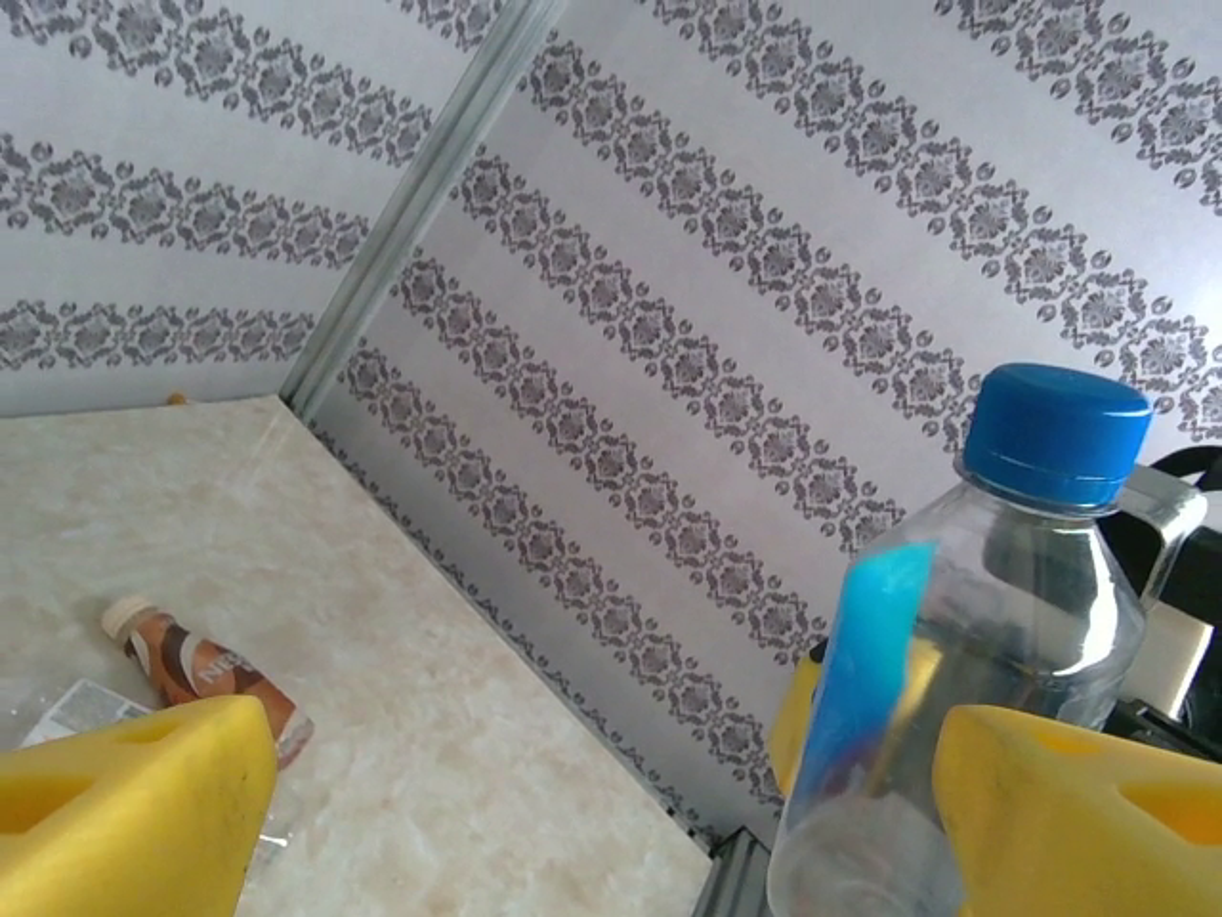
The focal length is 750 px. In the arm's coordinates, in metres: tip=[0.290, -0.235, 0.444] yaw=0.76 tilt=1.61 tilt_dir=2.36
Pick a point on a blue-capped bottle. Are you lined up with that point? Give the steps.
Blue-capped bottle: at (995, 600)
Where the gripper would land if it went straight down: below the picture
Offset right in the picture ≈ 0.075 m
Offset up in the picture ≈ 0.057 m
Picture right, in the arm's axes = (cos(yaw), sin(yaw)) = (cos(0.76), sin(0.76)) = (0.725, 0.689)
Picture up, in the arm's axes = (-sin(yaw), cos(yaw)) = (-0.689, 0.725)
Move = offset right × picture right + offset up × picture up = 0.075 × (0.725, 0.689) + 0.057 × (-0.689, 0.725) = (0.015, 0.093) m
Goal = tip + move = (0.290, -0.235) + (0.015, 0.093) = (0.305, -0.142) m
Length of the move = √(0.015² + 0.093²) = 0.094 m
Lined up (within 0.02 m)? 0.094 ≥ 0.02, so no
